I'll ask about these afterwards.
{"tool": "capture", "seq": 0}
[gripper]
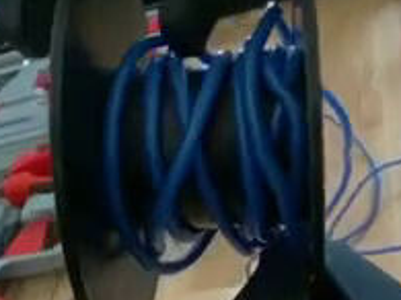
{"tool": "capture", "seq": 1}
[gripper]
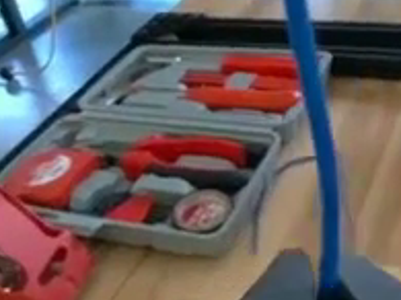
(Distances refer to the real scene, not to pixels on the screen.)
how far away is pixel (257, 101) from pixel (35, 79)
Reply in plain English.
The Euclidean distance from pixel (35, 79) to pixel (257, 101) measures 2392 mm.
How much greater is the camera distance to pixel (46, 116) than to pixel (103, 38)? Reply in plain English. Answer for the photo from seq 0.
Pixel (46, 116) is more remote from the camera than pixel (103, 38) by 426 mm.
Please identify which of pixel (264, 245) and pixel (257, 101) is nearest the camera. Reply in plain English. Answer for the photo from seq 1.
Looking at pixel (264, 245) and pixel (257, 101), the camera sits closer to pixel (264, 245).
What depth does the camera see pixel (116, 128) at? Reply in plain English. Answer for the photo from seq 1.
The camera is separated from pixel (116, 128) by 560 mm.
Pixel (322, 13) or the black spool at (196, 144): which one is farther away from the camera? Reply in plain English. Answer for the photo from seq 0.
For pixel (322, 13) versus the black spool at (196, 144), the deeper object is pixel (322, 13).
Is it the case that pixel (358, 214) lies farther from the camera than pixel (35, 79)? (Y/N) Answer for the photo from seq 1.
N
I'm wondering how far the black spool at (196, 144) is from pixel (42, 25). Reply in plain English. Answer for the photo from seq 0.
Going straight from pixel (42, 25) to the black spool at (196, 144) covers 40 mm.
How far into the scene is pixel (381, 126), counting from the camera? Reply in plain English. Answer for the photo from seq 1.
Looking through the camera, pixel (381, 126) is about 521 mm away.
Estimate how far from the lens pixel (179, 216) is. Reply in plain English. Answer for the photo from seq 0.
The range from the camera to pixel (179, 216) is 123 mm.
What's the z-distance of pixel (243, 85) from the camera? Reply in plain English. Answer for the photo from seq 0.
The camera is separated from pixel (243, 85) by 118 mm.
